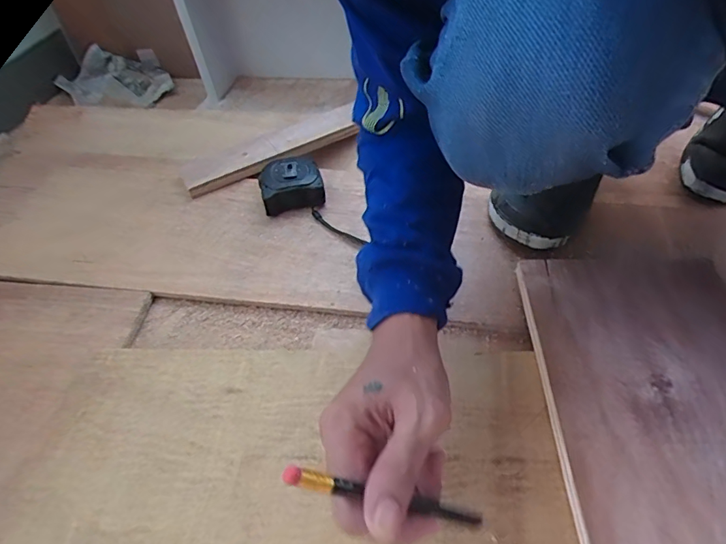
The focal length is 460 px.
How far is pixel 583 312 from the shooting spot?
1.513ft

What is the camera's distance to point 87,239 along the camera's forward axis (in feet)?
1.966

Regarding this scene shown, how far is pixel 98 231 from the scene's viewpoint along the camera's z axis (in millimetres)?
609

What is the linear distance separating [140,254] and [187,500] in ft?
1.063

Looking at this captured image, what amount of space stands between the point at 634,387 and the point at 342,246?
348 mm

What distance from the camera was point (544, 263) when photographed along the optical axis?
1.658ft

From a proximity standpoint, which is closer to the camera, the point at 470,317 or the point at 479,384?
the point at 479,384

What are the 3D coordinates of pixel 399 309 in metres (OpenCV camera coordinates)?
(0.026, 0.026, 0.321)

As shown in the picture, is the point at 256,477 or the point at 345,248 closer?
the point at 256,477

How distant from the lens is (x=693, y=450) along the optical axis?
37.1cm

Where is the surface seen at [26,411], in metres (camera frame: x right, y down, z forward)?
(-0.330, 0.137, 0.454)

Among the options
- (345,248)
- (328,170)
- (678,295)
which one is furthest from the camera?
(328,170)

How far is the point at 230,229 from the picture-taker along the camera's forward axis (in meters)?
0.622

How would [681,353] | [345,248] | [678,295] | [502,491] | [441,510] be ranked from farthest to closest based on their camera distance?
[345,248], [678,295], [681,353], [502,491], [441,510]

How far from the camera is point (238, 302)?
1.784 ft

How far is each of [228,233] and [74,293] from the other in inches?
7.56

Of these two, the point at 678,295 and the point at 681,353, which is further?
the point at 678,295

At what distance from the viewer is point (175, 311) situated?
545mm

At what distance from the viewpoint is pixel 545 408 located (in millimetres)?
419

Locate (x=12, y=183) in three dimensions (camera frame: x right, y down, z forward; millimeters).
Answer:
(-526, -133, 693)

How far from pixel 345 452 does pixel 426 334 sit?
90 mm

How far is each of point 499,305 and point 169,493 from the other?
373 mm

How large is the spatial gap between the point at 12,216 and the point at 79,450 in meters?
0.399
